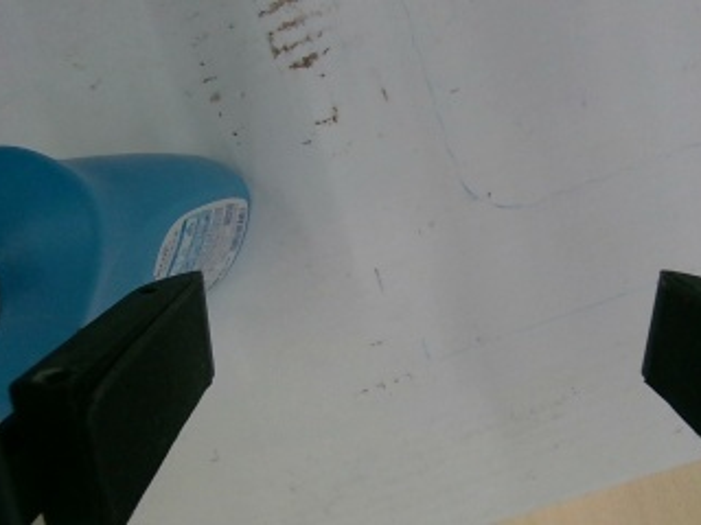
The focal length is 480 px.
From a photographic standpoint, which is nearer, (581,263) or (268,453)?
(581,263)

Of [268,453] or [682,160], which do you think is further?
[268,453]

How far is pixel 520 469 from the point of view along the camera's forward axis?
0.299 meters

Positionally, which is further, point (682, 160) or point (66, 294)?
point (682, 160)

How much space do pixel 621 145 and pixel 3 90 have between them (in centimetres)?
35.4

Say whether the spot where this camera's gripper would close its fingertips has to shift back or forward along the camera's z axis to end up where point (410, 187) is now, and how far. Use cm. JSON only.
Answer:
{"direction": "forward", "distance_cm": 16.4}

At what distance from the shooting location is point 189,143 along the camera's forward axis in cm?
28.0

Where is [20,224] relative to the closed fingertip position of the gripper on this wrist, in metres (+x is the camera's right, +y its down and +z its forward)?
(-0.100, -0.016, 0.015)

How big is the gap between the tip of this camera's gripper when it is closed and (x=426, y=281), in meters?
0.175

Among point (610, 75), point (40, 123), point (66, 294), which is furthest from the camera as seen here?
point (40, 123)

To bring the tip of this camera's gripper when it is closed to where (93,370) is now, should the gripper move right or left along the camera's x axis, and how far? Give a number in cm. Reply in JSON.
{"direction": "left", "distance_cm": 5.0}

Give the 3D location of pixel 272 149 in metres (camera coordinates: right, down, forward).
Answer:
(-0.044, -0.065, 0.277)

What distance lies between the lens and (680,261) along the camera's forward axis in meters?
0.272

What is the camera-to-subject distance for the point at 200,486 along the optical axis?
317 mm

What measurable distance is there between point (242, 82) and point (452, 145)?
124 millimetres

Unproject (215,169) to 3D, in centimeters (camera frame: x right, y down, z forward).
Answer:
(-6.6, -4.6, 24.2)

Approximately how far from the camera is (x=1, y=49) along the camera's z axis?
27.8 cm

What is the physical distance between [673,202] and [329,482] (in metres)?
0.274

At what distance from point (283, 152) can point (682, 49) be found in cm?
23.3

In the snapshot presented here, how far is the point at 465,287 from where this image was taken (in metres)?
0.283

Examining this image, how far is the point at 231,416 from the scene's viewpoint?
1.008 feet

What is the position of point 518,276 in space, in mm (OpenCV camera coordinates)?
(101, 9, 280)

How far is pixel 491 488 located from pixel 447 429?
5.1 centimetres

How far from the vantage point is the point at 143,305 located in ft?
0.269

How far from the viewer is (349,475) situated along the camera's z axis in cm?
30.8

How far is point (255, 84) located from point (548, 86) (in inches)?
6.53

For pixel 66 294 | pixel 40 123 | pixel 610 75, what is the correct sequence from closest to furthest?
1. pixel 66 294
2. pixel 610 75
3. pixel 40 123
